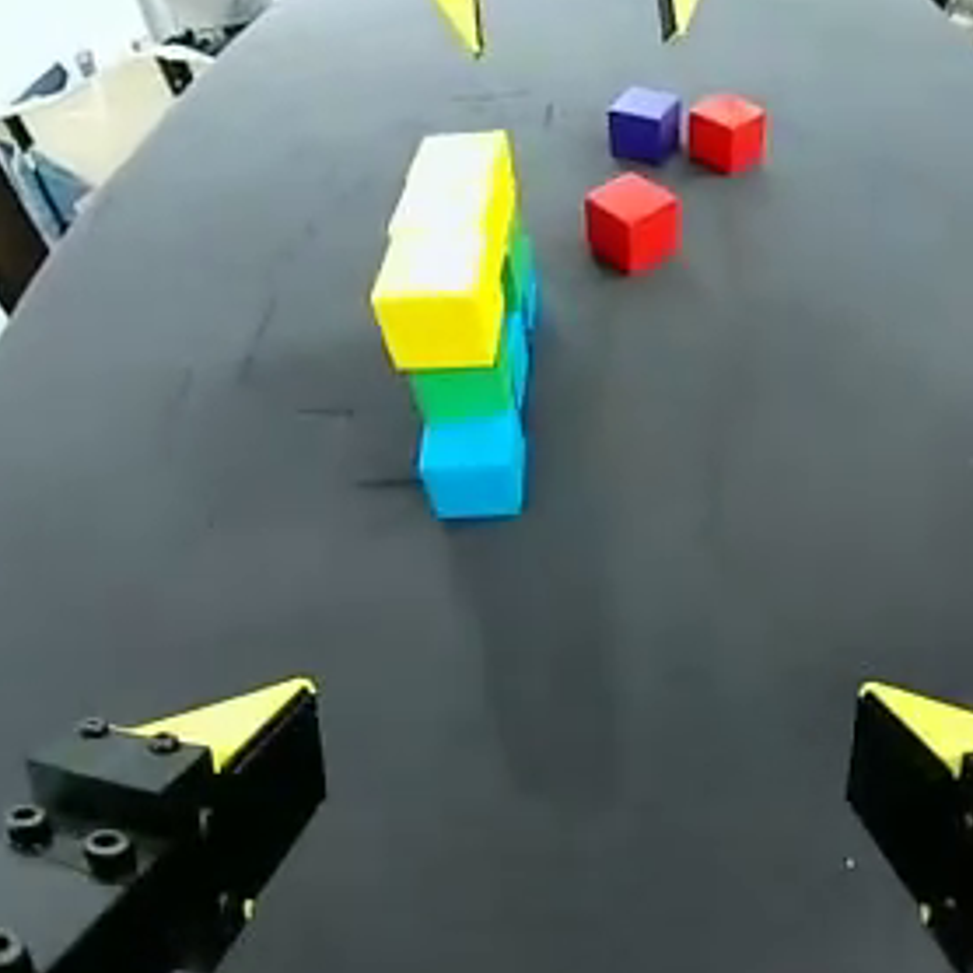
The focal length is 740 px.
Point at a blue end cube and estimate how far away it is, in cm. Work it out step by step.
Location: (467, 460)
Edges: (422, 473), (523, 464)
Size in the image = √((523 − 422)² + (473 − 464)²) = 101 px
Physical size ≈ 3.3 cm
Depth = focal length × physical size ÷ size in the image = 740 × 3.3 ÷ 101 = 24.2 cm
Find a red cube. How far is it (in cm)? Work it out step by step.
Location: (631, 215)
Edges: (586, 225), (677, 225)
Size in the image = 677 − 586 = 91 px
Physical size ≈ 4.1 cm
Depth = focal length × physical size ÷ size in the image = 740 × 4.1 ÷ 91 = 33.3 cm
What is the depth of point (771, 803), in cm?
18.8
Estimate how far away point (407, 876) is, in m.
0.182
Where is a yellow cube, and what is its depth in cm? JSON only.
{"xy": [435, 295], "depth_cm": 19.8}
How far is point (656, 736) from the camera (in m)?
0.205
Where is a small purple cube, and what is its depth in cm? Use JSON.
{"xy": [645, 113], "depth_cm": 36.5}
